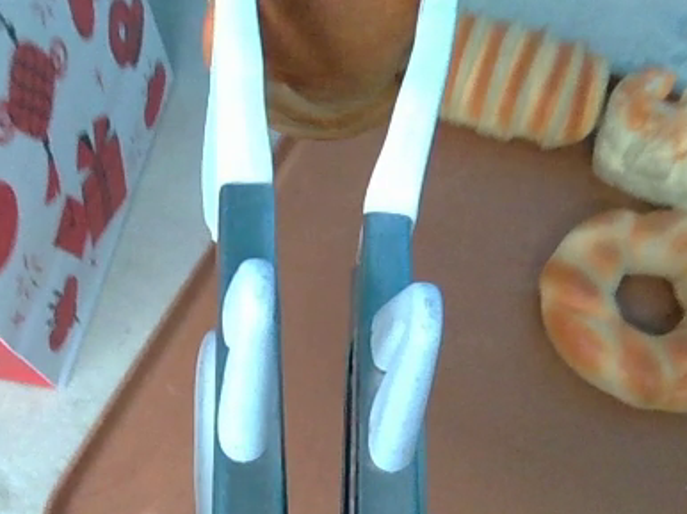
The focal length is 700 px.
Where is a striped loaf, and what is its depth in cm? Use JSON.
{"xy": [522, 82], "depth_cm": 36.7}
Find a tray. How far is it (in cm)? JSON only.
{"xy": [581, 495], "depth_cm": 31.6}
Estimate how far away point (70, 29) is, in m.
0.303
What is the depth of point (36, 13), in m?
0.277
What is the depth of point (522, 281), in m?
0.360
